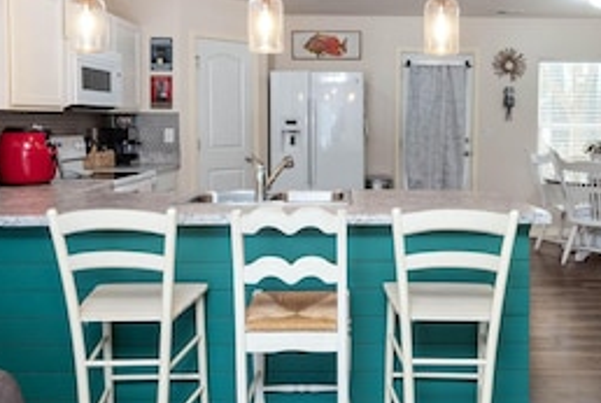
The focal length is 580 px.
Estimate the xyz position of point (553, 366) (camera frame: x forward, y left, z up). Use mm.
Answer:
(2982, -1335, -842)

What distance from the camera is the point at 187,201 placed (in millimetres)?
2995

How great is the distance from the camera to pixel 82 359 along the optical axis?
2.14 meters

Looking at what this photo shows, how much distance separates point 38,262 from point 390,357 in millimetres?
1491

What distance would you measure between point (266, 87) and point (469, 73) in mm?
2161

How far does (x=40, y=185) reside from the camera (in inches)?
143

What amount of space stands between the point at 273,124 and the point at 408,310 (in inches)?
148

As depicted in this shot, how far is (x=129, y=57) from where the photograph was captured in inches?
178

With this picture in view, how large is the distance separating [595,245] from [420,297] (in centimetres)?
367

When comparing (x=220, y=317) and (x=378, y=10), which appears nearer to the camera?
(x=220, y=317)

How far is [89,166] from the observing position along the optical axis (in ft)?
14.5

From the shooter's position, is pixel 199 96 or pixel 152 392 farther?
pixel 199 96

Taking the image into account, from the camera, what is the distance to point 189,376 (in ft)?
7.61

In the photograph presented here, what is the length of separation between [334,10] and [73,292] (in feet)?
14.4

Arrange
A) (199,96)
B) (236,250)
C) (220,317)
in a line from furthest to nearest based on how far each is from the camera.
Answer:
(199,96)
(220,317)
(236,250)

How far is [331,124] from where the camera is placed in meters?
5.54

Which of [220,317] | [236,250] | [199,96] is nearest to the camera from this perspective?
[236,250]

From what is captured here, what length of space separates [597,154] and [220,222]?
186 inches

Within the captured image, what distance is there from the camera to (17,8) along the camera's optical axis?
3.18 m

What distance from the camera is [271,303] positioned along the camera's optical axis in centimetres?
226

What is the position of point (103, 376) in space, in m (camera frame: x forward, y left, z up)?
(2.55, 0.78, -0.69)

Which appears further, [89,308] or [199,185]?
[199,185]

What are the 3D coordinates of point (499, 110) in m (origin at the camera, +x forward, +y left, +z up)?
(6.00, -2.20, 1.01)
